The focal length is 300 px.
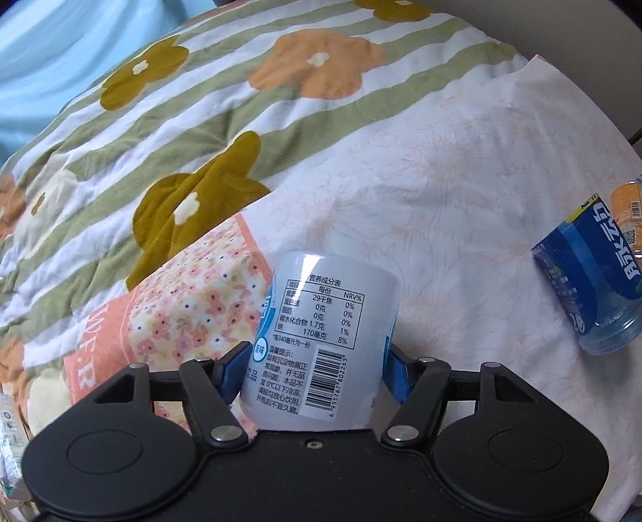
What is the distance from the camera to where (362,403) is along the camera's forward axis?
0.104 meters

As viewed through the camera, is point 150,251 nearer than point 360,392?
No

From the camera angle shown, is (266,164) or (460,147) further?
(266,164)

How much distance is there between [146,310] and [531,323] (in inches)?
10.00

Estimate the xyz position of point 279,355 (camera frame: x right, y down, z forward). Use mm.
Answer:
(-13, 28, 106)

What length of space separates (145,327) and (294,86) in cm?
48.7

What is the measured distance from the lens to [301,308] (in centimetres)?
10.9

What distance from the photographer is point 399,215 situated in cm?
18.0

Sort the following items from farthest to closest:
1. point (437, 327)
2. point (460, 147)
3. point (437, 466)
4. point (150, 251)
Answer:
point (150, 251), point (460, 147), point (437, 327), point (437, 466)

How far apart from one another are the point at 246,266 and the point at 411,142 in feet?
0.503

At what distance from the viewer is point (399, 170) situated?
0.191 m

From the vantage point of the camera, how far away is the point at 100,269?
0.411 metres

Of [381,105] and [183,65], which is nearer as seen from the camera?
[381,105]

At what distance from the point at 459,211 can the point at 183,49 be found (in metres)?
0.761

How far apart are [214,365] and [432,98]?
20.17 inches

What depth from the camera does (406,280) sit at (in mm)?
169

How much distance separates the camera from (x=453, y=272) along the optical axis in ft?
0.548

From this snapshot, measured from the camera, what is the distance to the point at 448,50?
1.450 ft

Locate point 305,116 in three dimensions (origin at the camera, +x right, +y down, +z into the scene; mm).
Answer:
(-15, -262, 432)

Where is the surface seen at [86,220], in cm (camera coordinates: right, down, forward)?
(-43.2, -11.1, 43.6)

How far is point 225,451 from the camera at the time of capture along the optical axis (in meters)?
0.055

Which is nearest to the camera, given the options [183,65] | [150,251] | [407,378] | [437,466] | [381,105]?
[437,466]

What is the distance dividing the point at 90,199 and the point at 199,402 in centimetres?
58.7
